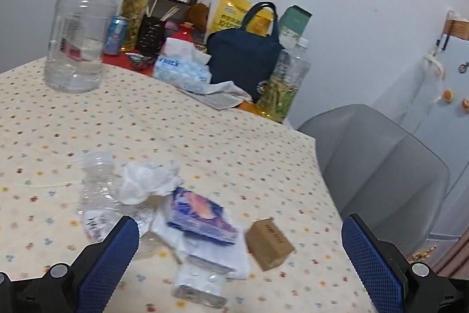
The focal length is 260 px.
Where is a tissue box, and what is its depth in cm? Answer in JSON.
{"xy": [181, 71], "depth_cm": 56.1}
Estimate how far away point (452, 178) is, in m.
0.768
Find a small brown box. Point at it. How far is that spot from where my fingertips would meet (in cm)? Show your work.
Where the fingertips would meet: pixel (238, 212), depth ~ 13.1 cm
Small brown box: pixel (269, 244), depth ~ 23.4 cm
Forward = object depth - fingertip depth = 23.4 - 13.1 = 10.3 cm
Right of the fingertips ~ 3.0 cm
Down from the fingertips ~ 6.1 cm
Distance = sqrt(forward**2 + right**2 + down**2) = sqrt(10.3**2 + 3.0**2 + 6.1**2) = 12.3 cm
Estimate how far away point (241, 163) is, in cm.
40.6
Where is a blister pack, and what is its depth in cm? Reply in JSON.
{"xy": [202, 281], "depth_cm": 19.8}
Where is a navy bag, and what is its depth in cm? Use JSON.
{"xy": [243, 55], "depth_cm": 66.4}
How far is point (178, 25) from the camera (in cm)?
83.5
